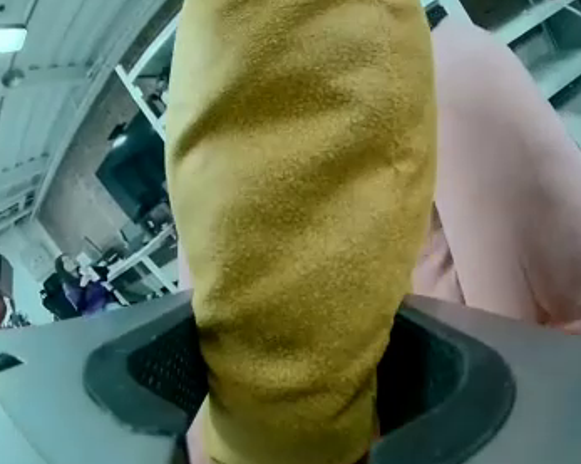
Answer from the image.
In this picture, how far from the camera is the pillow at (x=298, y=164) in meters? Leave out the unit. 0.059
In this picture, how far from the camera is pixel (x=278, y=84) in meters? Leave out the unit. 0.057
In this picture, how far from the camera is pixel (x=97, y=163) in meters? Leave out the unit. 2.751
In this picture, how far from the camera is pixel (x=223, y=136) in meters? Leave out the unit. 0.065
